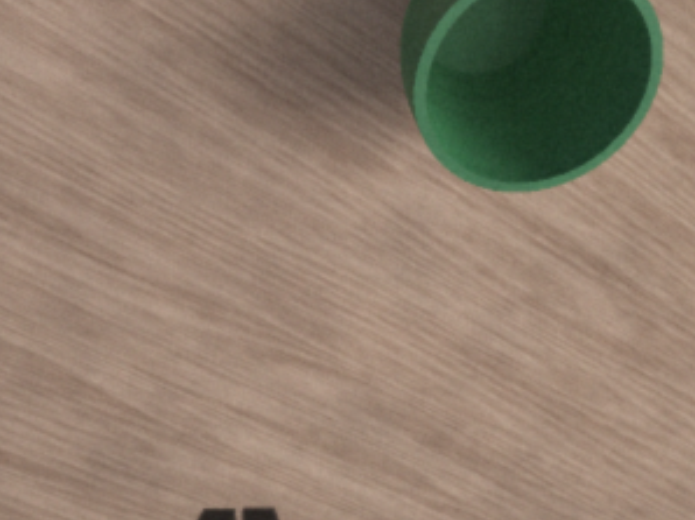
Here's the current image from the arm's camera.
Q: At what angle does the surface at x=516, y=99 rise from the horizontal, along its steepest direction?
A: roughly 72°
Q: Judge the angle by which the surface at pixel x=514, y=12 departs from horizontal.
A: roughly 0°
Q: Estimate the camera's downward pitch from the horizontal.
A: roughly 54°
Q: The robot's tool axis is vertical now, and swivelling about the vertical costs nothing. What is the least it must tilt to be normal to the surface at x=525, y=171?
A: roughly 87°
